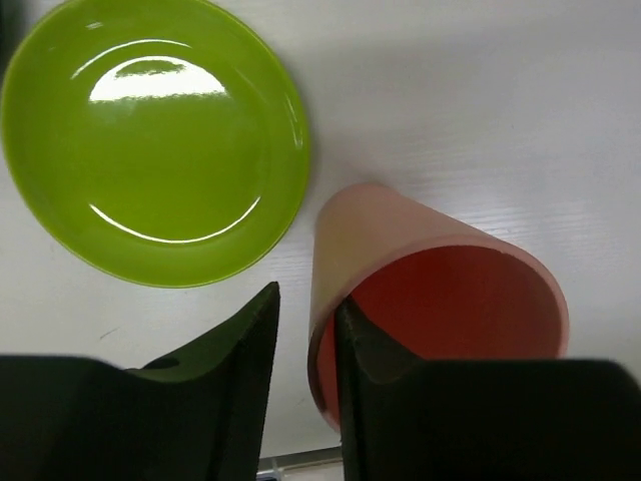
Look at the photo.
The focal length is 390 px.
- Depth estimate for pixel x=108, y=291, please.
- Approximately 24.0 centimetres.
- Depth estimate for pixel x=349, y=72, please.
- Approximately 21.0 centimetres.
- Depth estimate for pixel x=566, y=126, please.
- Approximately 23.2 centimetres.
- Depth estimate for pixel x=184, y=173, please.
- Approximately 21.4 centimetres.
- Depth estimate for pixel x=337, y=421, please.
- Approximately 13.1 centimetres.
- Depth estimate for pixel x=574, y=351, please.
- Approximately 29.6 centimetres.
